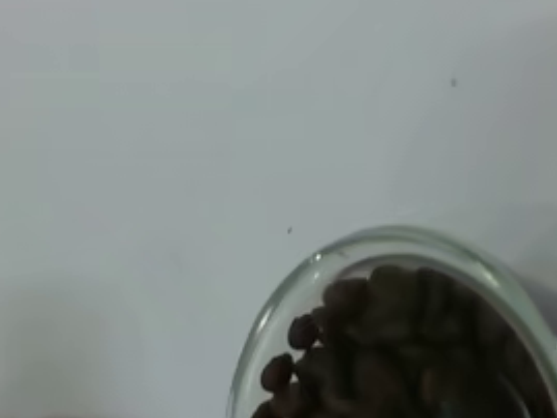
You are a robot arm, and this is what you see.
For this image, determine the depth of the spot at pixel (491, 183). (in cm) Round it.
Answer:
30 centimeters
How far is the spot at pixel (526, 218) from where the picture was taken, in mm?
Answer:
293 millimeters
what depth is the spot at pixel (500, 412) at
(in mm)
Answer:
208 millimeters
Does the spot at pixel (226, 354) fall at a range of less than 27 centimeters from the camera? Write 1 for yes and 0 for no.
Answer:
0
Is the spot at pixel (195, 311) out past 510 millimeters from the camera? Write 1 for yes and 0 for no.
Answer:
0
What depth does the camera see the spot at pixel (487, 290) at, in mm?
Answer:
212 millimeters
